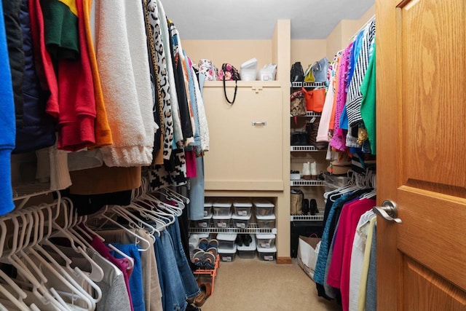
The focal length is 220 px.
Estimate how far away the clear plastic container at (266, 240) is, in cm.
218.4
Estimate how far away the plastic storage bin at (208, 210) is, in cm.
221.9
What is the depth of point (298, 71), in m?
2.211
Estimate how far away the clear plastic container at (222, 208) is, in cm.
222.3
